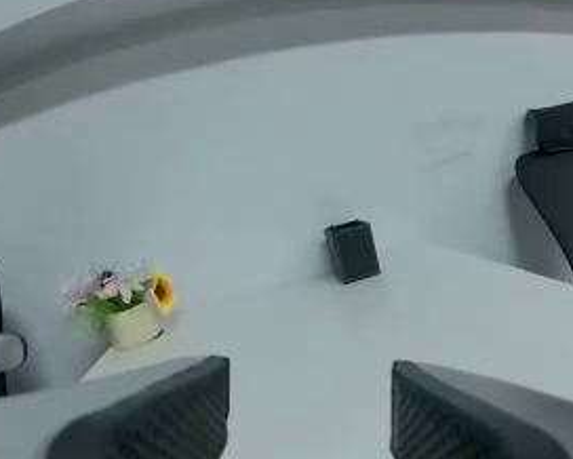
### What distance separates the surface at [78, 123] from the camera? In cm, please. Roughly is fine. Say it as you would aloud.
sixty-seven centimetres

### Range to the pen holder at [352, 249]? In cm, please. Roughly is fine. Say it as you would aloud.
sixty-six centimetres

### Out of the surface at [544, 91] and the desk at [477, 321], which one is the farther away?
the surface at [544, 91]

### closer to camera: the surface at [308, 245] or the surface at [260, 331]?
the surface at [260, 331]

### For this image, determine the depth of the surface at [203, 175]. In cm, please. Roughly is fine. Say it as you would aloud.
seventy-two centimetres

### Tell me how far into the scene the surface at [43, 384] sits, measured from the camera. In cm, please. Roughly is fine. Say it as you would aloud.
seventy-three centimetres

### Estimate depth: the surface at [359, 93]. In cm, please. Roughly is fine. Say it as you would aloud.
seventy-four centimetres

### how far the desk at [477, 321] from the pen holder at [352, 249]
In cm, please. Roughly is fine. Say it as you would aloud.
thirty-one centimetres

